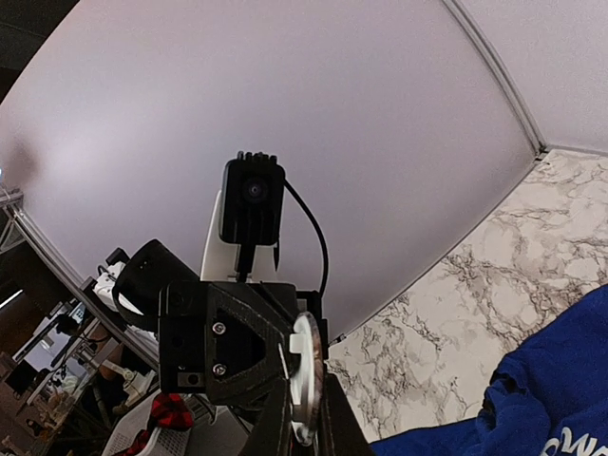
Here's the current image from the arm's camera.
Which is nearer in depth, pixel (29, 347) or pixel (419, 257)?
Closer: pixel (419, 257)
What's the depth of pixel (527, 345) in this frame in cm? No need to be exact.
Roughly 31 cm from the viewpoint.
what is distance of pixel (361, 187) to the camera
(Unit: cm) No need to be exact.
Roughly 63 cm from the viewpoint.
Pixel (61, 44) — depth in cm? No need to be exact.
It's about 51 cm away.
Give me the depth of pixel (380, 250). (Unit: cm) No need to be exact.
Roughly 66 cm.
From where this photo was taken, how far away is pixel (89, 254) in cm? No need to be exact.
It's about 63 cm away.
